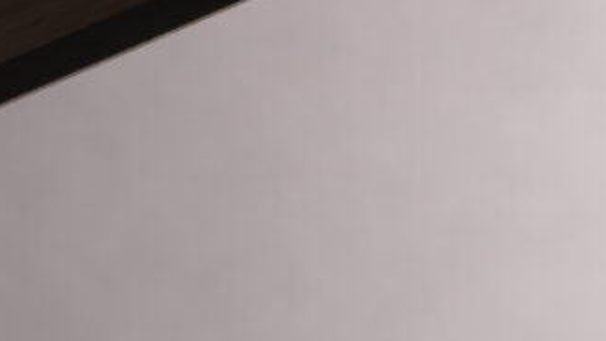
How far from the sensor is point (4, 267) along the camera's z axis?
28.2 centimetres

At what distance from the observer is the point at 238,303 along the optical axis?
29.1 centimetres

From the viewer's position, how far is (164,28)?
1197 mm

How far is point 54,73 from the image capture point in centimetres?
116.8

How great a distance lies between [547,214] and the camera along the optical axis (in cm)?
31.0

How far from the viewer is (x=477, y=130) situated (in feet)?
1.019

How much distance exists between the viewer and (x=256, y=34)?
0.304 metres
